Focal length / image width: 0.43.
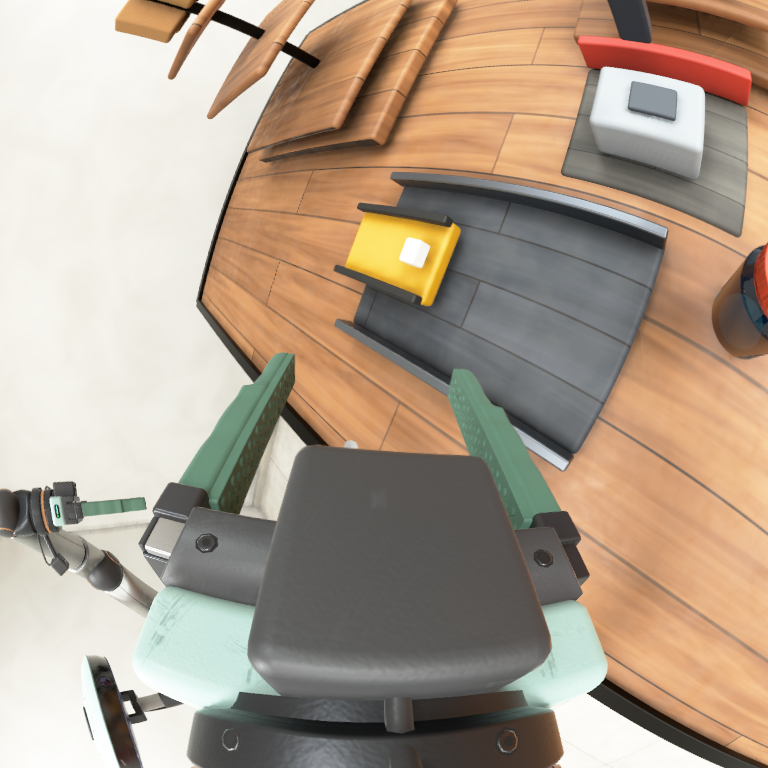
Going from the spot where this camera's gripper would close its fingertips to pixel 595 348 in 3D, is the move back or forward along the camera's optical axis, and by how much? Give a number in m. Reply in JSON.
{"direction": "forward", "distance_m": 0.098}

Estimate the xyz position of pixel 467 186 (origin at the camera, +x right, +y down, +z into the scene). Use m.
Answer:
(0.097, -0.229, 0.325)

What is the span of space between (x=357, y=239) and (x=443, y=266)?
0.494 feet

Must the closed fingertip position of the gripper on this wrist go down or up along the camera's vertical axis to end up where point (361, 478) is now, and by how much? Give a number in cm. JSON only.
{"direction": "down", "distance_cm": 1.8}

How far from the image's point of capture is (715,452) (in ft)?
0.621

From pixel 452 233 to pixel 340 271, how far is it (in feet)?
0.551

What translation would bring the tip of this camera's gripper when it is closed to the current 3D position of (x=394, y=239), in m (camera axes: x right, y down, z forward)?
(0.019, -0.180, 0.223)

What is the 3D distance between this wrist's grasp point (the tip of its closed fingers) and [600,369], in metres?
0.230

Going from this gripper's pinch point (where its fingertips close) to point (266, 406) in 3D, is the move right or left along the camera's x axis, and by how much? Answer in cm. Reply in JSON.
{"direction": "left", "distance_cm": 3.8}

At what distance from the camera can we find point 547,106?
280 mm

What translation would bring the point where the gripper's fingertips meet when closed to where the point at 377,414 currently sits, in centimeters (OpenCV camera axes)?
(-0.4, 4.8, 30.5)

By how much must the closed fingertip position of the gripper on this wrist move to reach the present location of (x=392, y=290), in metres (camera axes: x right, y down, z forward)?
(0.015, -0.104, 0.203)

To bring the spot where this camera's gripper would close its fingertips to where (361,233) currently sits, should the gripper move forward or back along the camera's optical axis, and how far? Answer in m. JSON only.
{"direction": "forward", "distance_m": 0.264}

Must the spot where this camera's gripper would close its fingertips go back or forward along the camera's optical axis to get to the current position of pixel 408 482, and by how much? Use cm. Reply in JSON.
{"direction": "back", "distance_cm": 12.4}

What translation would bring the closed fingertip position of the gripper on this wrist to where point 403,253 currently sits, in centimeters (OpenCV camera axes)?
(2.6, -13.6, 16.6)

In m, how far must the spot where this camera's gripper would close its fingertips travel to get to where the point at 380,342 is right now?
0.253

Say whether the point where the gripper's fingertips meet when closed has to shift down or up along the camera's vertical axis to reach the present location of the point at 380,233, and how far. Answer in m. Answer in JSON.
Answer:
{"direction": "up", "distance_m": 0.196}

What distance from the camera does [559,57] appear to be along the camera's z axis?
0.249 m

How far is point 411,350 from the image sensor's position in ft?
1.360

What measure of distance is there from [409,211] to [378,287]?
0.333 feet
